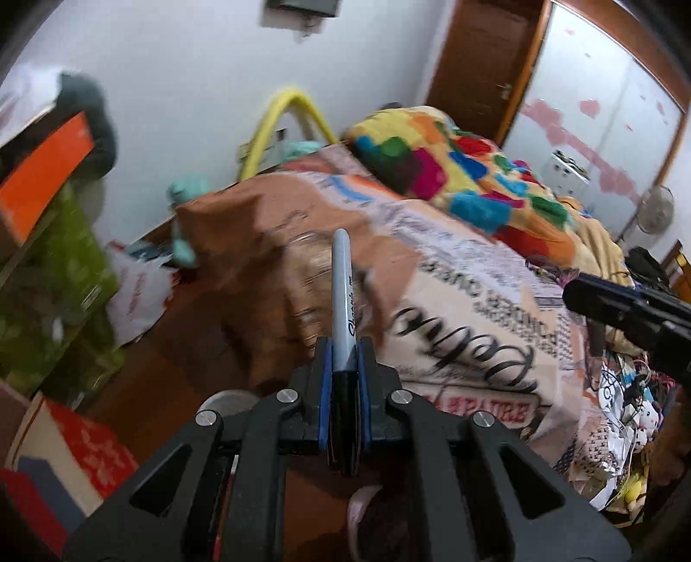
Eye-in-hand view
Camera distance of the bed at column 454, row 268 in centimetres? Answer in JSON.
=> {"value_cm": 46.3}
Camera distance of the marker at column 342, row 285 in centimetres? Answer in JSON.
=> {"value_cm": 13.0}
Camera distance of the point at column 180, row 412 in centimetres? Answer in JSON.
=> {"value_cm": 58.5}
Camera distance of the point at column 135, row 317 in centimetres? Answer in JSON.
=> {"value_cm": 64.9}
